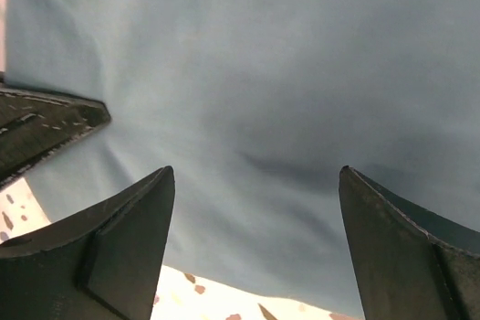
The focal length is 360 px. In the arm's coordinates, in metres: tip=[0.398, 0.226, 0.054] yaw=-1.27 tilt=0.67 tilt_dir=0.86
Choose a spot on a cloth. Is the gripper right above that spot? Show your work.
Cloth: pixel (263, 48)
Where the gripper would land: (283, 148)
Error right in the picture ≈ -0.011 m
Error up in the picture ≈ 0.048 m
Picture right, in the arm's axes = (cos(yaw), sin(yaw)) = (cos(-1.27), sin(-1.27)) = (0.296, -0.955)
Picture up, in the arm's axes = (-sin(yaw), cos(yaw)) = (0.955, 0.296)
Move = error right × picture right + error up × picture up = -0.011 × (0.296, -0.955) + 0.048 × (0.955, 0.296) = (0.043, 0.025) m
Target = tip + move = (0.398, 0.226) + (0.043, 0.025) = (0.441, 0.251) m
Distance to move = √(0.043² + 0.025²) = 0.050 m
Lined up (within 0.02 m)? 0.050 ≥ 0.02, so no
